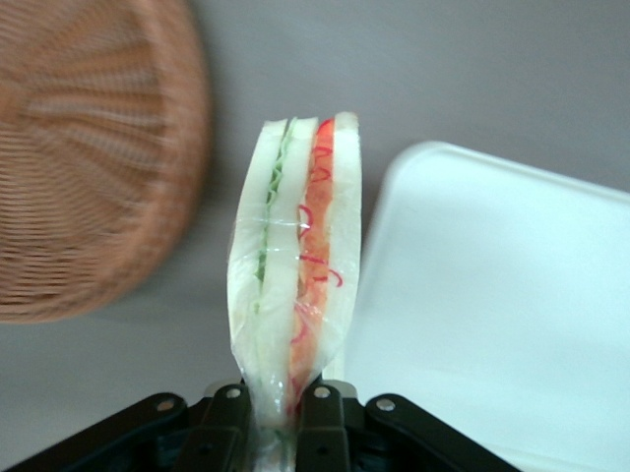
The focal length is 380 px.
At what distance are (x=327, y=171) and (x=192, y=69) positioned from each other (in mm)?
112

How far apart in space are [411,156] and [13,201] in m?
0.292

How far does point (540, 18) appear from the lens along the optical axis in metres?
0.246

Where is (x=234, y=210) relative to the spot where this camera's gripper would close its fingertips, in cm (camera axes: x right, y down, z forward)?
(-5.1, -7.5, 12.5)

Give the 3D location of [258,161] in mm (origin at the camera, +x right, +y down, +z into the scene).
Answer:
(-24, -33, 156)

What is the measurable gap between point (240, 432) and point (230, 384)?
3.0cm

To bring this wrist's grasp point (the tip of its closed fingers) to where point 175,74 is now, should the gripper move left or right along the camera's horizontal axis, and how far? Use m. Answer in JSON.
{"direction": "left", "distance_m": 0.065}

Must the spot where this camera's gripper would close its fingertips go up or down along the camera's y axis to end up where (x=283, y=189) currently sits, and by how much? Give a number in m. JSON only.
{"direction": "up", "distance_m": 0.072}

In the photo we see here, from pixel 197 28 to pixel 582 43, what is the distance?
0.253 metres

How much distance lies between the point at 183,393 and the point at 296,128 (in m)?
0.281

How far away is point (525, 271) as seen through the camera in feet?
0.980

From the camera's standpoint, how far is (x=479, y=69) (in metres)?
0.256

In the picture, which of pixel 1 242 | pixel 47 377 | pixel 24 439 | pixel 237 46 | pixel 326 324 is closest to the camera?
pixel 326 324

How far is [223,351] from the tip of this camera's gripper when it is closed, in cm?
18.4

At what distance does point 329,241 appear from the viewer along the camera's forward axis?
0.135 meters

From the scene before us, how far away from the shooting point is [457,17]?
0.247 m

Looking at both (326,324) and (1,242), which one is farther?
(1,242)

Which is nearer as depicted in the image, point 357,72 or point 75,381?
point 357,72

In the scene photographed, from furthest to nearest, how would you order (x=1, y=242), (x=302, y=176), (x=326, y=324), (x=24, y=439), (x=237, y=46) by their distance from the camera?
1. (x=24, y=439)
2. (x=1, y=242)
3. (x=237, y=46)
4. (x=302, y=176)
5. (x=326, y=324)

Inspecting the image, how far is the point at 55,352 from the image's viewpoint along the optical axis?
1.091ft

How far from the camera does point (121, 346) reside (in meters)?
0.329

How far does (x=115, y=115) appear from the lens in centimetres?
25.6

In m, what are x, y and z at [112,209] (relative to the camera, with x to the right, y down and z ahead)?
(-0.148, -0.023, 0.275)

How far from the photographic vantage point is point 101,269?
256 mm

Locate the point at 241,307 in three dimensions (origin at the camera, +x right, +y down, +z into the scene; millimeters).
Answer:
(-25, 22, 126)

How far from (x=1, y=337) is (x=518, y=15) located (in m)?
0.472

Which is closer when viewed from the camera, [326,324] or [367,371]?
[326,324]
